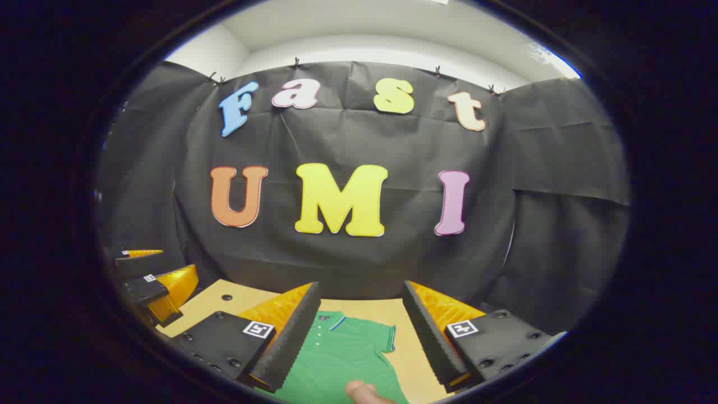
Can you tell how far the point at 242,187 is from the camera, in cm?
65.6

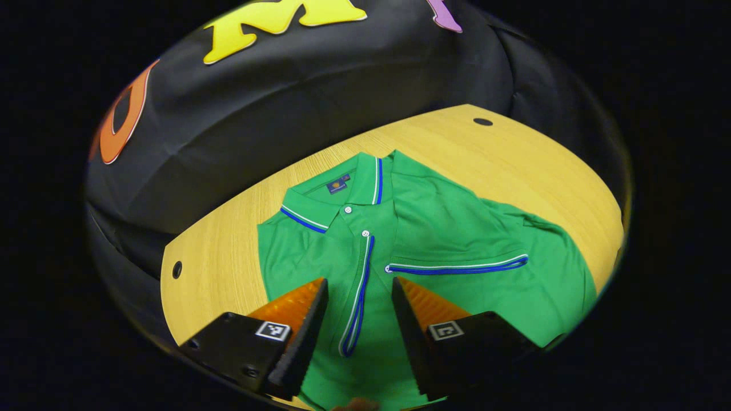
Can you tell how far the wooden table at pixel 514,159 is from the camera, in cm?
22.8

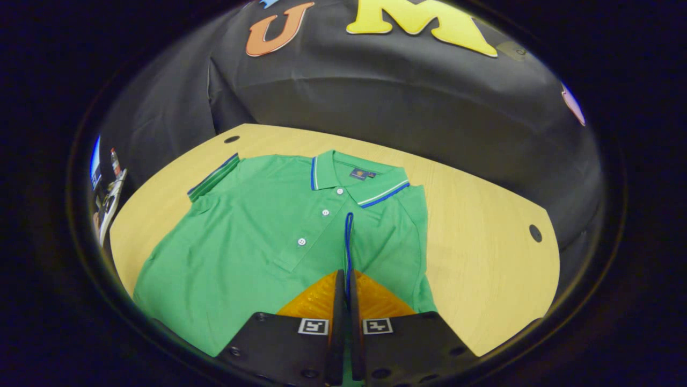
Can you tell how far the wooden table at pixel 483,252 is from the camera, in cm?
17.7

